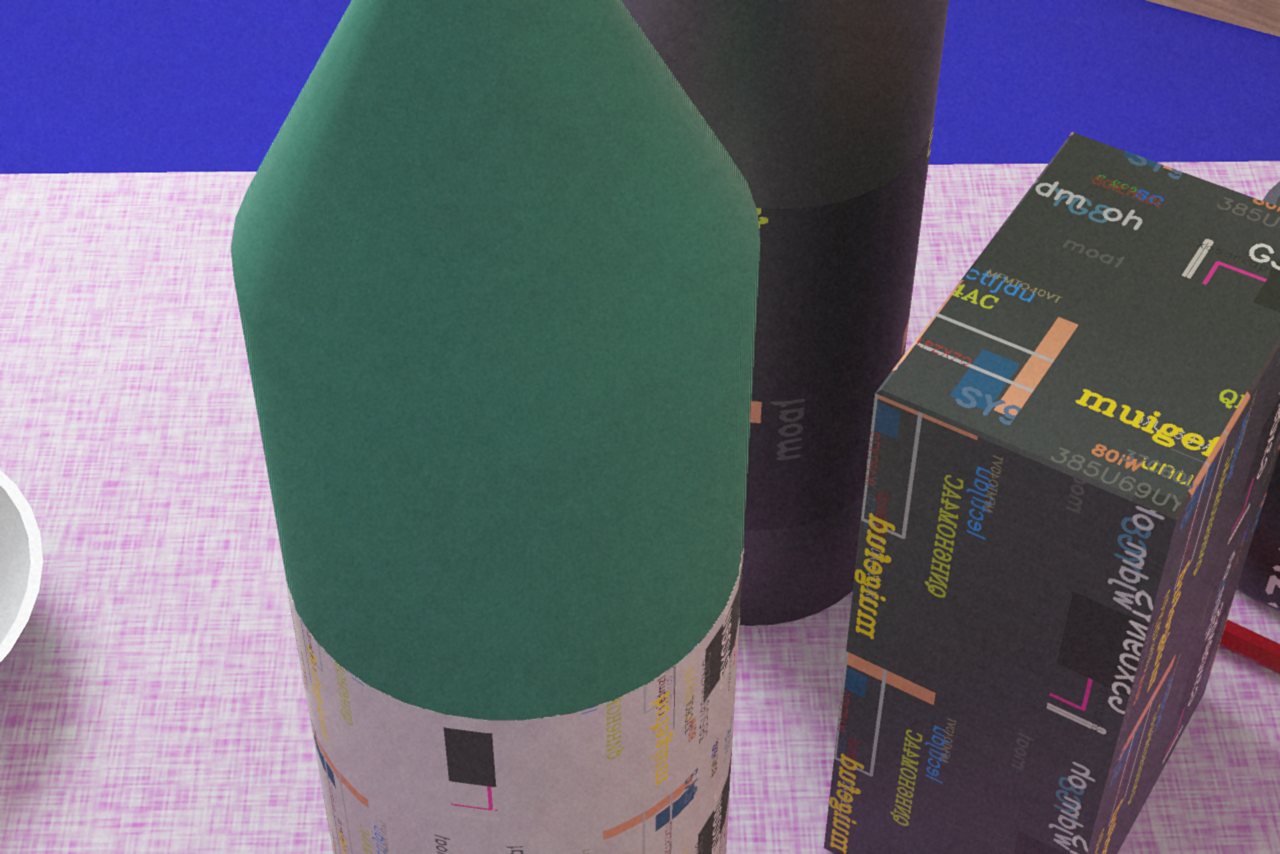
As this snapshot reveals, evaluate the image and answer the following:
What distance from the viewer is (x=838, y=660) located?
1.982 ft

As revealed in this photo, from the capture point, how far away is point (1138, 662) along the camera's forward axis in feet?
1.487

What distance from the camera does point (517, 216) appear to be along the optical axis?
33.4cm

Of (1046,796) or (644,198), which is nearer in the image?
(644,198)

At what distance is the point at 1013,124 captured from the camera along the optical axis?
1761 millimetres

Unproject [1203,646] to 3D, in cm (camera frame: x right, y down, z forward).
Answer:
(13.8, 5.4, 54.9)

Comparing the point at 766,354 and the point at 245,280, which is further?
the point at 766,354

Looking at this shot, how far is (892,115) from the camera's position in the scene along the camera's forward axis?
1.624ft

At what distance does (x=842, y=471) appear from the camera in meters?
0.576

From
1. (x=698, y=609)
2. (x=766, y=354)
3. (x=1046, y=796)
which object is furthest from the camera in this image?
(x=766, y=354)

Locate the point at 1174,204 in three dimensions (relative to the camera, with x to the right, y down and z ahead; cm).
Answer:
(11.5, -4.8, 48.2)

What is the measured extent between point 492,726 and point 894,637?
122mm

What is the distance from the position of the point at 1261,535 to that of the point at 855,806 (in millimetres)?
141

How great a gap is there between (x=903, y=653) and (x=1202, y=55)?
143.1 cm

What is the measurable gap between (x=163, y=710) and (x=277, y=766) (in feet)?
0.120

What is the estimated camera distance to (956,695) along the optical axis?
49.3 centimetres

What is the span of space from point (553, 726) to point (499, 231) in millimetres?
108

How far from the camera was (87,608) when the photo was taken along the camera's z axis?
616 mm

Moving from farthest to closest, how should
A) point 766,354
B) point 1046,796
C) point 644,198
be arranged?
point 766,354 > point 1046,796 > point 644,198

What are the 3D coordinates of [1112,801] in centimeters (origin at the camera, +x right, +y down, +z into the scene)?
(10.7, 8.5, 50.8)

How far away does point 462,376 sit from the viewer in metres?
0.342

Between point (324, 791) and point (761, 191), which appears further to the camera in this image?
point (761, 191)

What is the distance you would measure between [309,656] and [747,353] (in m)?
0.107
